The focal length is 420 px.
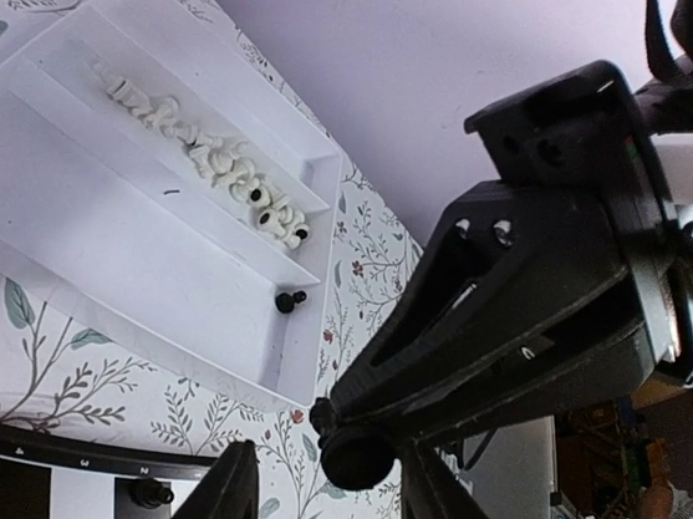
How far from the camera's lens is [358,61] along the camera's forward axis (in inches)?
18.46

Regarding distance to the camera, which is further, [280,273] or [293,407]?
[280,273]

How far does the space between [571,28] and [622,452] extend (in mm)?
3313

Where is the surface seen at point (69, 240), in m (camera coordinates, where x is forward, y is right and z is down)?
(0.201, -0.154, -0.009)

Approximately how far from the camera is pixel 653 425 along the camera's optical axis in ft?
8.438

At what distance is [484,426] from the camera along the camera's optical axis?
9.7 cm

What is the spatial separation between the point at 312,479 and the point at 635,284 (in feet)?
0.867

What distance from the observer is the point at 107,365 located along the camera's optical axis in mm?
198

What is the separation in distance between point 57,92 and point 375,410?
24.0 centimetres

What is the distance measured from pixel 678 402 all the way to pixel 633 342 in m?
3.773

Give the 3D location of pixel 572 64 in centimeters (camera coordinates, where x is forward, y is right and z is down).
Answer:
(42.6, 27.6, -23.2)

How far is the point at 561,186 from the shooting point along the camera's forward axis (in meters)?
0.090

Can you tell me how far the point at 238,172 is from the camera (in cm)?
32.1

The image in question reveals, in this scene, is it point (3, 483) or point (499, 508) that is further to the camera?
point (499, 508)

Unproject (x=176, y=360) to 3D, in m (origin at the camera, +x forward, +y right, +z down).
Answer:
(0.211, -0.091, 0.055)

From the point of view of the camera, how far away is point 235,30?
41.9cm

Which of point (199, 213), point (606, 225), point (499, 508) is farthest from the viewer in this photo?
point (499, 508)

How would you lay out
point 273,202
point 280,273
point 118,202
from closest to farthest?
point 118,202 < point 280,273 < point 273,202

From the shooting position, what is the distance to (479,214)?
0.117 meters

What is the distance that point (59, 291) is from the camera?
17.1cm

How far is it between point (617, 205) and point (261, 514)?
0.844 ft

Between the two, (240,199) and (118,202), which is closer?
(118,202)

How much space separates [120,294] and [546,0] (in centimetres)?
50.1
